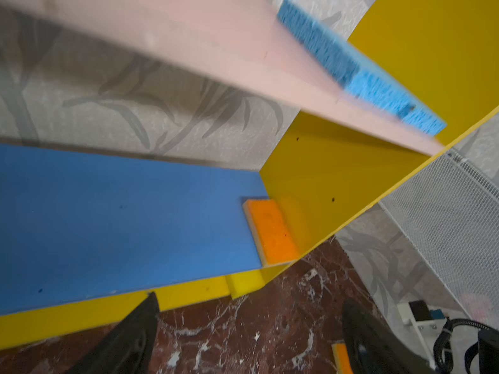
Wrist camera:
**If the image were mistakenly rotated a full 360 degrees, which side of centre would the blue sponges land on, right or left?**
right

**If I tell you to grab whichever is farther right in the image, which do you take, the blue sponges or the yellow block at (244,282)?**
the blue sponges

**Which of the blue sponges or the yellow block at (244,282) leaves more empty space between itself and the top of the image?**
the yellow block

**Towing the yellow block at (244,282) and the blue sponges away from the lens together, is the blue sponges the trailing one?**
yes

**Using a depth slice that isolates whichever of the blue sponges and the yellow block at (244,282) is nearer, would the slice contain the yellow block at (244,282)?**
no

